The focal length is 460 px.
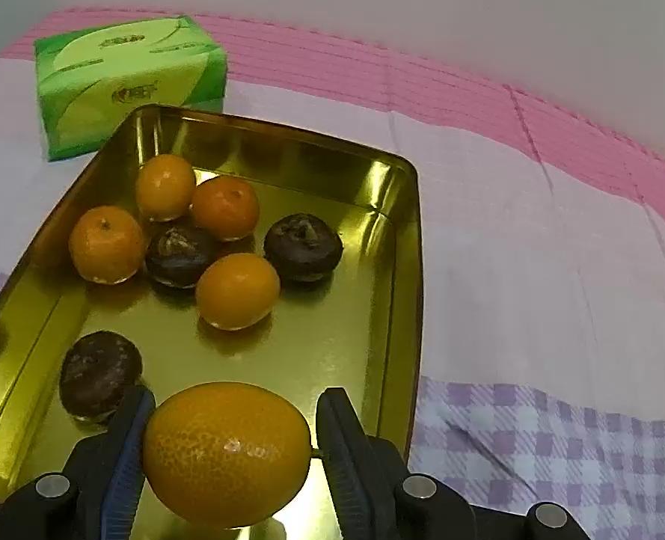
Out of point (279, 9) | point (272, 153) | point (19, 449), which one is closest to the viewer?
point (19, 449)

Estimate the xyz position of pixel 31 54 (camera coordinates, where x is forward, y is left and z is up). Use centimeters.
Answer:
(36.6, 30.1, 23.2)

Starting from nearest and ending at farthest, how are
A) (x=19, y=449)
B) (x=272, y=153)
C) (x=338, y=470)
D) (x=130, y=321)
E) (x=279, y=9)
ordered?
(x=338, y=470) < (x=19, y=449) < (x=130, y=321) < (x=272, y=153) < (x=279, y=9)

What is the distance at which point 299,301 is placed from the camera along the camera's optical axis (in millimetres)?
250

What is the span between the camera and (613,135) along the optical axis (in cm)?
50.7

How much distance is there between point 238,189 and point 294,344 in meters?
0.090

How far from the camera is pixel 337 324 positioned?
0.246 metres

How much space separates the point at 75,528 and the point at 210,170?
0.855 feet

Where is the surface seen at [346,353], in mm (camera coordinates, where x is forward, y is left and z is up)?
(237, -8, -43)

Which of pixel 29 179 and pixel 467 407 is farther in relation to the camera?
pixel 29 179

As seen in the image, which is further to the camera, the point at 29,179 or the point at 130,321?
the point at 29,179

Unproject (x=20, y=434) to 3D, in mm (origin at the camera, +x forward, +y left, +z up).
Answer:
(167, 140, -78)

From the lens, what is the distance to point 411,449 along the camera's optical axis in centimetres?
21.2

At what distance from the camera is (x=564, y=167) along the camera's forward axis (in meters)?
0.417

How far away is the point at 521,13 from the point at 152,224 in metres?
0.458

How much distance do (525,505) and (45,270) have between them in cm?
27.0

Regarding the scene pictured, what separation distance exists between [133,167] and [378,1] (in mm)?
349

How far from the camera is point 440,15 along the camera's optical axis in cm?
45.3

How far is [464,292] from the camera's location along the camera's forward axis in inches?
11.08

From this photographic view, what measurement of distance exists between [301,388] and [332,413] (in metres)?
0.119

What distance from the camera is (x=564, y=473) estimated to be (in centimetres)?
21.8

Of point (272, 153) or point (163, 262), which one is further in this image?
point (272, 153)

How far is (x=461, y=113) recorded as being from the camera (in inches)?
16.65
